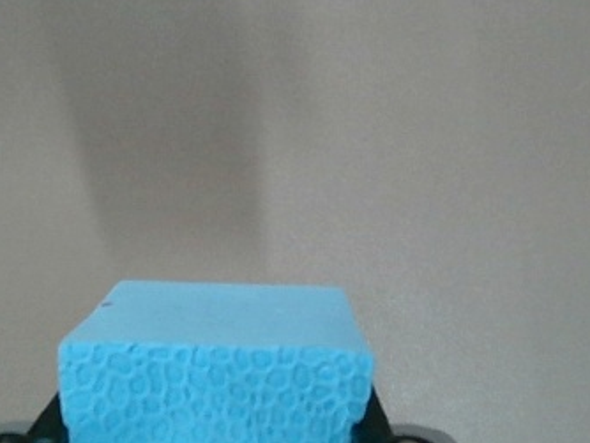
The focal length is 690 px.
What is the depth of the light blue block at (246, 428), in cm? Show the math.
Physical size ≈ 5.0 cm
Edge pixels: (69, 428), (348, 428)
Size in the image = 348 − 69 = 279 px
Distance = focal length × physical size / size in the image = 690 × 5.0 / 279 = 12.4 cm
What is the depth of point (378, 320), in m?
0.28
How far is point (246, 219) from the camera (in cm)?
27.9
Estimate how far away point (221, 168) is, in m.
0.28
